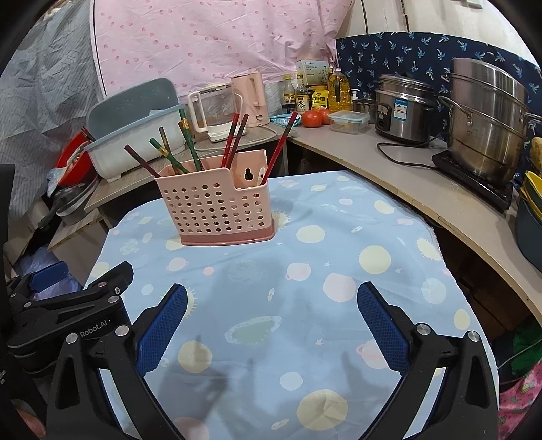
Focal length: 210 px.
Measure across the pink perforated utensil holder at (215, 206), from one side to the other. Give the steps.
True span ≈ 15.9 cm
Opposite edges: (209, 157), (221, 245)
Apparent span = sqrt((221 - 209)^2 + (245 - 157)^2) = 89 px
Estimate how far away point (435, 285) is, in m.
0.244
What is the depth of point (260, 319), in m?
0.255
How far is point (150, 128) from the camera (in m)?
0.559
